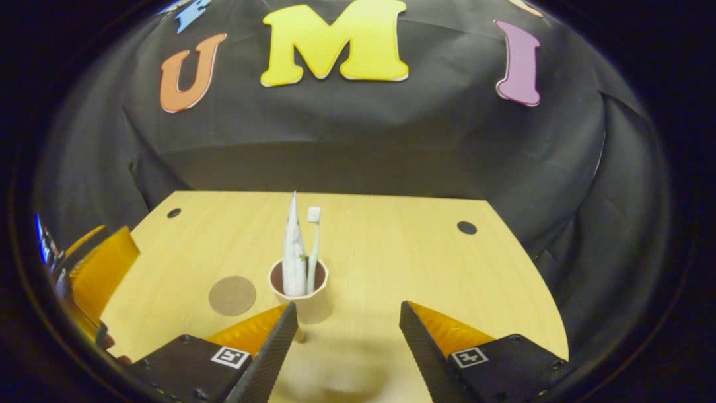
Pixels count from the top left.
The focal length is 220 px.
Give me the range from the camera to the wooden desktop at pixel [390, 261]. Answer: 0.383 meters.
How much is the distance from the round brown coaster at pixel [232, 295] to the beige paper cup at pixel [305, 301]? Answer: 0.181 meters.
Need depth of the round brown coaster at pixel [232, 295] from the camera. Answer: 0.282 meters.
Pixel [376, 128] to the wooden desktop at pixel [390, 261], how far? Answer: 0.329 meters.
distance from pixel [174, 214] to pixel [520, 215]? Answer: 1.123 meters.
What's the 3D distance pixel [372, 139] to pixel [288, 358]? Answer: 0.510 meters.
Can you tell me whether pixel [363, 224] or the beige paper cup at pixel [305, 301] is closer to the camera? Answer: The beige paper cup at pixel [305, 301].
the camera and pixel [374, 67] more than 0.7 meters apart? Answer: Nope.
